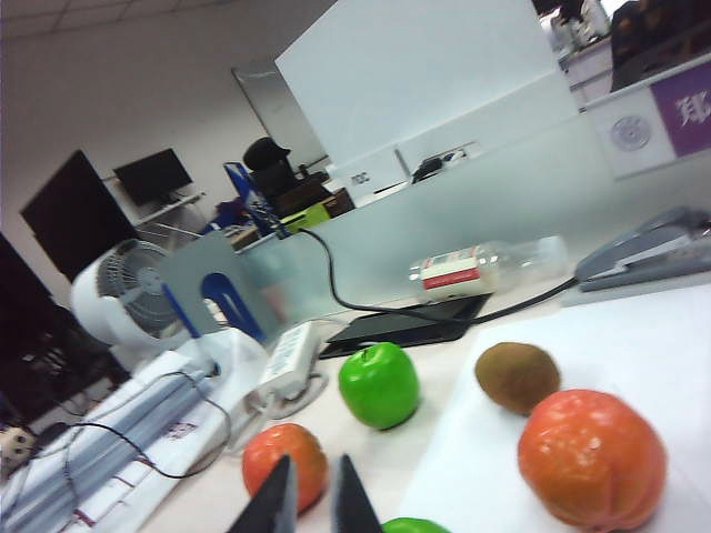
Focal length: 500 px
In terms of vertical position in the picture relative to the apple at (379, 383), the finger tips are further down.
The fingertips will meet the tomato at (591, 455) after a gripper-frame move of 4.9 in right, 5.4 in down and 4.4 in forward.
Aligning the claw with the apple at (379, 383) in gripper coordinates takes 0.8 in right and 10.2 in down.
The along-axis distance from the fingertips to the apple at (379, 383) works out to 11.1 in.
